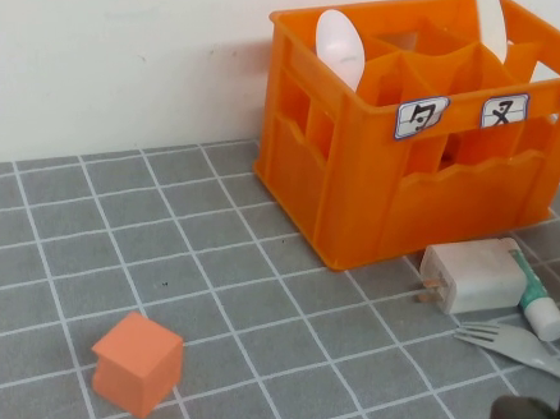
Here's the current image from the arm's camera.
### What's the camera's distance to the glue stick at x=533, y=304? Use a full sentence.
In camera coordinates, the glue stick at x=533, y=304 has a depth of 515 mm.

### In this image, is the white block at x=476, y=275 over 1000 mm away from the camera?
No.

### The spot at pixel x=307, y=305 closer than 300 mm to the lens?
No.

